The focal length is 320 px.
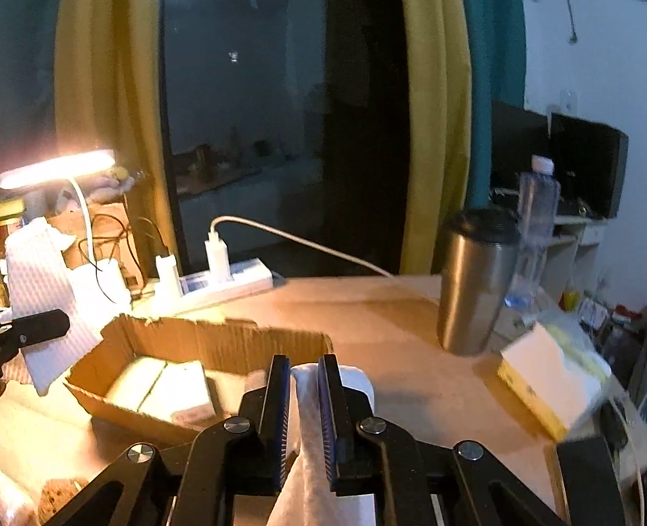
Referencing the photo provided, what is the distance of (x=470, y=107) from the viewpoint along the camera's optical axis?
79.6cm

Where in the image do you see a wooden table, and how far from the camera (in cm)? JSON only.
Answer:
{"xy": [409, 355], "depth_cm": 36.5}

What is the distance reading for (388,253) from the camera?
1.072 metres

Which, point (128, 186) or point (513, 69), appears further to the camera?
point (513, 69)

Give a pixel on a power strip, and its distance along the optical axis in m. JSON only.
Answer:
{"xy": [224, 278], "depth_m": 0.489}

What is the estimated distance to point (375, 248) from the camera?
1.076 m

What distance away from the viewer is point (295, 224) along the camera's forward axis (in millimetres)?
985

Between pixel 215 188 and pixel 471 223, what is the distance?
28.13 inches

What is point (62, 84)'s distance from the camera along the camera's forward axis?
15.39 inches

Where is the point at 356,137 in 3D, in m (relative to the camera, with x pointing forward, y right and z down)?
(0.949, 0.109, -0.396)

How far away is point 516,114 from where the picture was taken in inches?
44.23

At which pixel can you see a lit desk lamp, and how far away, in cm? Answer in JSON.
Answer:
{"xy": [53, 169], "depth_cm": 24.9}

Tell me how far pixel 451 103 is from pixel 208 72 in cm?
67.8

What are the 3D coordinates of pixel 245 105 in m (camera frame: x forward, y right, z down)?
(0.789, -0.208, -0.441)

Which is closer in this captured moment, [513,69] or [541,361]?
[541,361]

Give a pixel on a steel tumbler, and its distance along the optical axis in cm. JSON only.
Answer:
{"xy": [477, 278], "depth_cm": 30.7}

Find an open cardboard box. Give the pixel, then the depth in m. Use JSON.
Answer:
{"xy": [224, 343], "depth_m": 0.322}

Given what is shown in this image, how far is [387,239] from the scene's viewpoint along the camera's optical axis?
41.79 inches

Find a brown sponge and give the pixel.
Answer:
(56, 497)

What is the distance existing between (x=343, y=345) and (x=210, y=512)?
354 mm

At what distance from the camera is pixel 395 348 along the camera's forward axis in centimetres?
37.8

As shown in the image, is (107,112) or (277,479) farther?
(107,112)

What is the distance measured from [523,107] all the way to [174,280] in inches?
62.11
